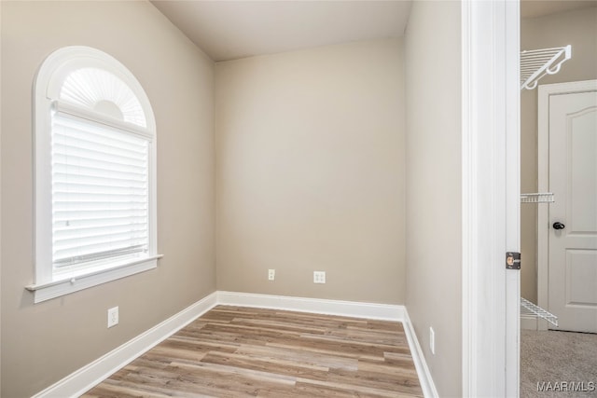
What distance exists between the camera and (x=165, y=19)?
96.0 inches

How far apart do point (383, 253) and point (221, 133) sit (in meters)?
2.23

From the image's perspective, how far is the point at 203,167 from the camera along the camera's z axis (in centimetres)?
297

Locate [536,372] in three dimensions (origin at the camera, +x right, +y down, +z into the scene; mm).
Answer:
(1603, 1167, 1844)

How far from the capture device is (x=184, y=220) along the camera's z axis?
2.67m

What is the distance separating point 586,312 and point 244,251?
126 inches

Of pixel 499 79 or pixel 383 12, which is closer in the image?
pixel 499 79

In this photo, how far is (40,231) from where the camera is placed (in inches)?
59.0

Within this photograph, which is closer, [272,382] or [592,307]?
[272,382]

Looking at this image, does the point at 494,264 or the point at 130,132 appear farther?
the point at 130,132

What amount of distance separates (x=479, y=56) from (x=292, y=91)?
2169 mm

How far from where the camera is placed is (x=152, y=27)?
229 cm

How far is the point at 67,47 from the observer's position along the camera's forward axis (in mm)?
1647

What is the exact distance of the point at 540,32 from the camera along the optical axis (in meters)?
2.47

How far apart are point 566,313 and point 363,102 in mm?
2619

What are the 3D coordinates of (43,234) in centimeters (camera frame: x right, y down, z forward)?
(-141, 20, 151)

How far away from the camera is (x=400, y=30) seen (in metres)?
2.61

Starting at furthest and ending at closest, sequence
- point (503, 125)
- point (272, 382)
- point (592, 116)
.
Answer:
point (592, 116) > point (272, 382) > point (503, 125)

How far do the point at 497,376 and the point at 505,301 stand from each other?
28 centimetres

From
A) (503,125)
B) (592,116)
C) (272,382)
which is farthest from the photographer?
(592,116)

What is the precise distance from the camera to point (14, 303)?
1.40 metres

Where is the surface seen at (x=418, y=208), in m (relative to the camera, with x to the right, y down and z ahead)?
(0.91, 0.07, 2.08)

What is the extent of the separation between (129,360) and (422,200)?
2447mm
